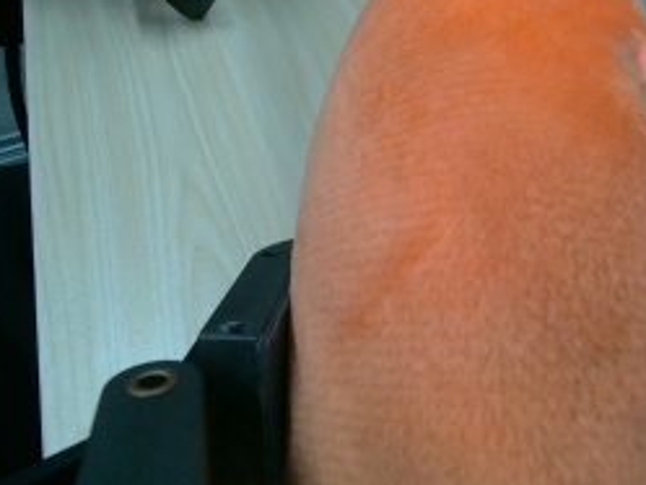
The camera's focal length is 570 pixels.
the plush @ (499, 265) z-depth	6 cm
front-most of the spot at pixel (380, 322), the spot at pixel (263, 102)	the spot at pixel (380, 322)
extra camera distance the spot at pixel (208, 172) compared to the spot at pixel (559, 481)	22 cm
camera depth of the spot at pixel (603, 105)	6 cm
